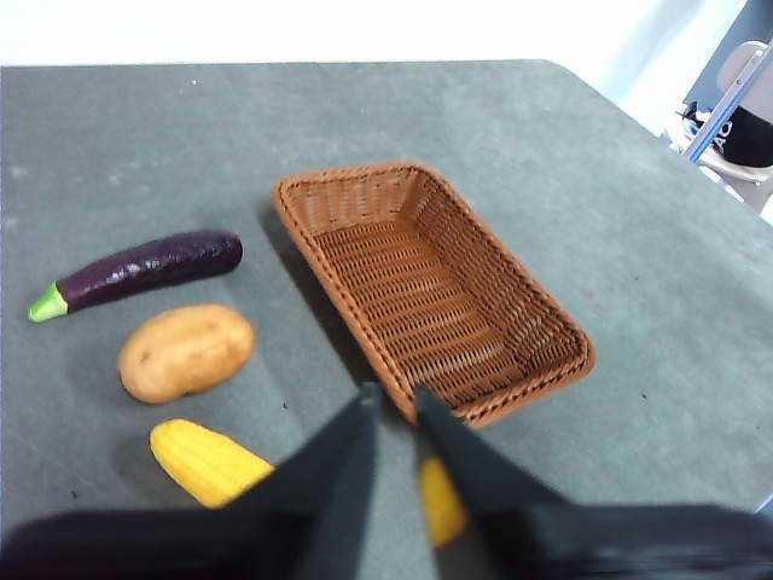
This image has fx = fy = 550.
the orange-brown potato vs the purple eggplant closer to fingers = The orange-brown potato.
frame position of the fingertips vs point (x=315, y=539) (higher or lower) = Higher.
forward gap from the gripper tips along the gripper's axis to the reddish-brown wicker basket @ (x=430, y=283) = 408 mm.
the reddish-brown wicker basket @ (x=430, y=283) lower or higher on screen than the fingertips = Higher.
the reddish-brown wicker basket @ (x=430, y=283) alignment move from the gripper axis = Right: 35 mm, then down: 115 mm.
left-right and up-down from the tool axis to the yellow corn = Left: 117 mm, then down: 147 mm.
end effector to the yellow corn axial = 168 mm.
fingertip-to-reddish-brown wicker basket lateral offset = Right: 35 mm.
